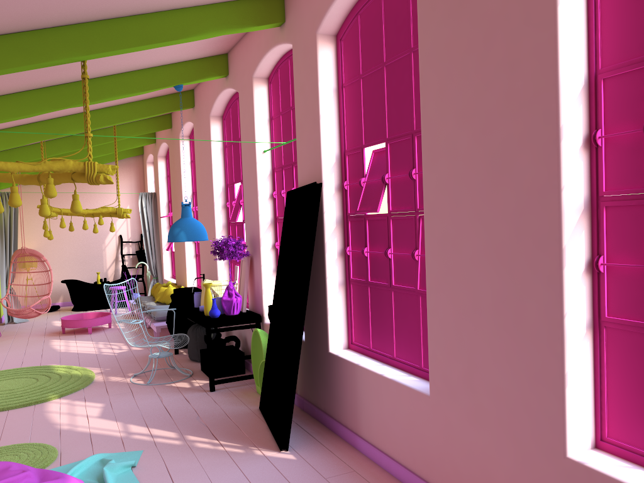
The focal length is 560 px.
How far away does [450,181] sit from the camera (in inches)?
131

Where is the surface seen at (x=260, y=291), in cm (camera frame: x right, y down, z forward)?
(-74, 52, 666)

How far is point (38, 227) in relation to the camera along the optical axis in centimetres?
1378

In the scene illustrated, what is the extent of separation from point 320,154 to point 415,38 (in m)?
1.37

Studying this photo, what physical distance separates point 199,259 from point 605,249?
865 centimetres

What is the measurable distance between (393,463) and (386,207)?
27.2 feet

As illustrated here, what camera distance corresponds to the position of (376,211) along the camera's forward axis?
4.35 meters

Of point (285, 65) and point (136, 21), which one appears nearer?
point (136, 21)

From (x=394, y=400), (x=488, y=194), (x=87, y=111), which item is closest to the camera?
(x=488, y=194)

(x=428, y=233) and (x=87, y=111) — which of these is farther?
(x=87, y=111)

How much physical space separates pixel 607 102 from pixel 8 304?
10807 mm

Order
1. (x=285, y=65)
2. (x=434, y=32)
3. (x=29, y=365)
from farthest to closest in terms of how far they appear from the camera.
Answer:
(x=29, y=365) → (x=285, y=65) → (x=434, y=32)

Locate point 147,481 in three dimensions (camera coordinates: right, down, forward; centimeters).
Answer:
(-130, 174, 415)

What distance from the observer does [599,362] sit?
8.88 ft

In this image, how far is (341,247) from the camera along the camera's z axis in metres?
5.04

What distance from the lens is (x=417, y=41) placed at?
3.91 m

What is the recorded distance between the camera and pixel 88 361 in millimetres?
8056

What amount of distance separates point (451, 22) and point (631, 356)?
204cm

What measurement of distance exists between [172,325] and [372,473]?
5.14m

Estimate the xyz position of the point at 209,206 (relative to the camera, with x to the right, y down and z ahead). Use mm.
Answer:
(-1736, -639, 8624)

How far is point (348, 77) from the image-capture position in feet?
15.9

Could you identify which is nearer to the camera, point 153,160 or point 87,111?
point 87,111

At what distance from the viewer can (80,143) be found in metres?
10.3
